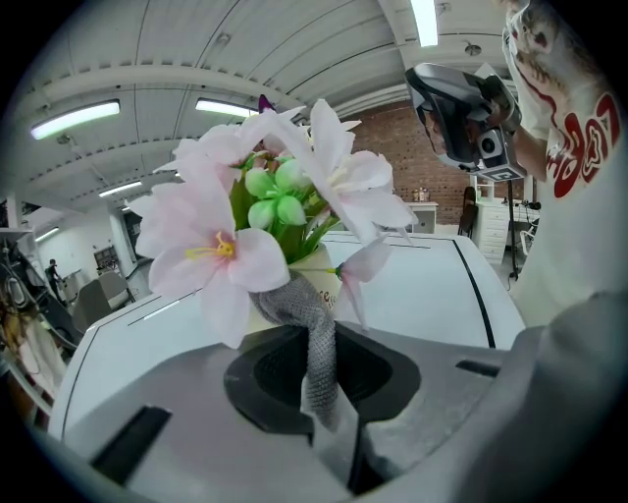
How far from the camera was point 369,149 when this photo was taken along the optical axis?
93.41 inches

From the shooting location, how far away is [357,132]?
233.9 centimetres

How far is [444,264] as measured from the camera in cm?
21.7

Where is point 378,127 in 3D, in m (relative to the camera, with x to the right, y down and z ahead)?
(1.123, -2.198, 2.103)

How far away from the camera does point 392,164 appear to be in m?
2.26

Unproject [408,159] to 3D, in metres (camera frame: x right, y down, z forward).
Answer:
(1.586, -1.534, 2.063)

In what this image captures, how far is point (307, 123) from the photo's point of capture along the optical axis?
8.113 feet

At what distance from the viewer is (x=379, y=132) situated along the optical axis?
6.998 ft

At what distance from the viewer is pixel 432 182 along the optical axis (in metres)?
1.97

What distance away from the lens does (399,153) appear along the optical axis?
2.11 metres

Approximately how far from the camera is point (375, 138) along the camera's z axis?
222.0 cm

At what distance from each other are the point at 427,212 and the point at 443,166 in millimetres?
857

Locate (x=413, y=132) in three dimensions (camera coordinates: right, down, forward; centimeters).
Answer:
(163.4, -196.1, 181.9)
